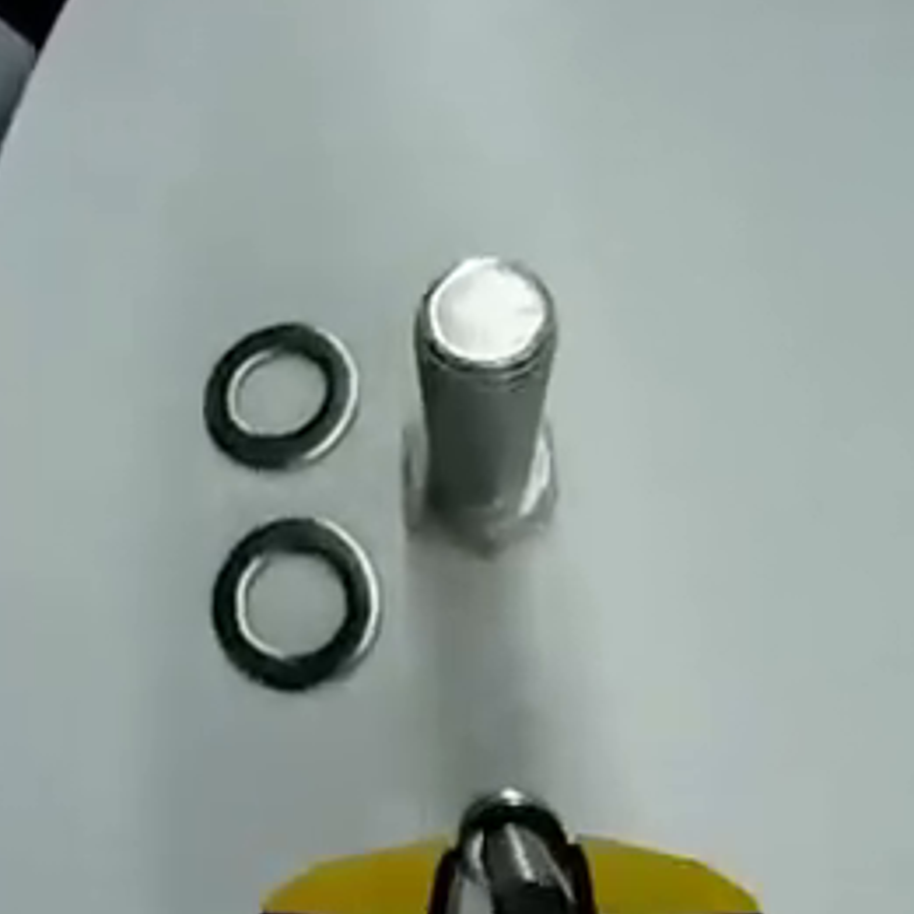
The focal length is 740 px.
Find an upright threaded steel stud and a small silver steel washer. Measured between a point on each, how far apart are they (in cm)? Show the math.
Upright threaded steel stud: at (485, 407), depth ~ 10.1 cm
Small silver steel washer: at (516, 870), depth ~ 11.6 cm
Difference across the image ~ 7.5 cm
Depth difference = 11.6 - 10.1 = 1.5 cm
Distance = sqrt(difference across the image**2 + depth difference**2) = sqrt(7.5**2 + 1.5**2) = 7.6 cm
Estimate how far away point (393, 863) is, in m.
0.09
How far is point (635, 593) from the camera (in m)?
0.15
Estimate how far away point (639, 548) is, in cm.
15.5
